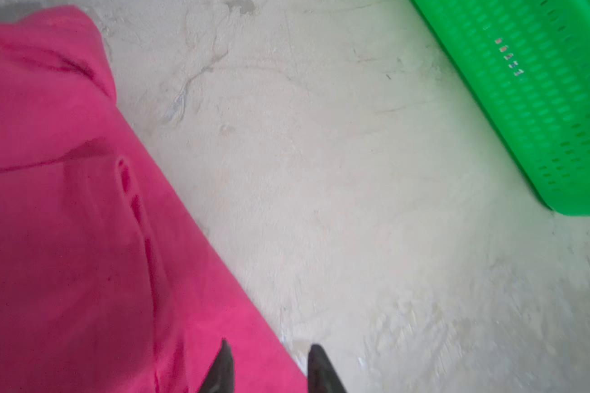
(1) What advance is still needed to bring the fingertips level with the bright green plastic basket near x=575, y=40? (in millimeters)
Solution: 163mm
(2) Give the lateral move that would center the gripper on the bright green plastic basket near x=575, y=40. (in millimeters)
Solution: right by 211mm
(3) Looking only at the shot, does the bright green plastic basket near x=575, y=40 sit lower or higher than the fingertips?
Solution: higher
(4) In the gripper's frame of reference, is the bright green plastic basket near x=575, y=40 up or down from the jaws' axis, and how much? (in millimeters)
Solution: up by 78mm
